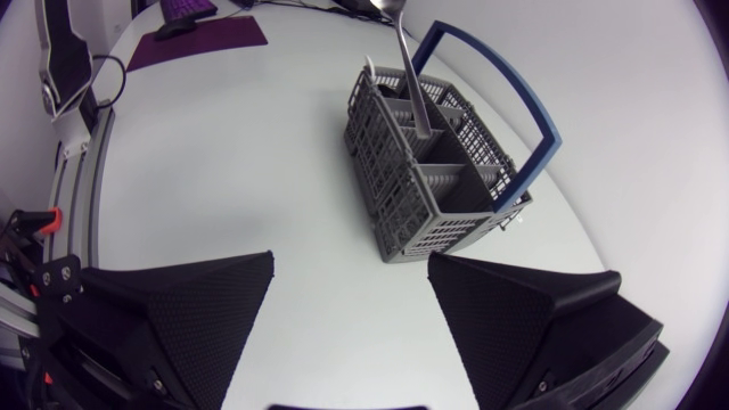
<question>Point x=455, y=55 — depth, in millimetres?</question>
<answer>About 700 mm.</answer>
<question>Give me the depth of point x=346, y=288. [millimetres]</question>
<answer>About 256 mm.</answer>
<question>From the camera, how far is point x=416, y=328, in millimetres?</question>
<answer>About 247 mm.</answer>
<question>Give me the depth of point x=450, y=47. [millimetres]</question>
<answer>About 703 mm.</answer>
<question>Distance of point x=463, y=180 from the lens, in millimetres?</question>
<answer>About 254 mm.</answer>
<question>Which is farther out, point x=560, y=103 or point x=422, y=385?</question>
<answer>Point x=560, y=103.</answer>
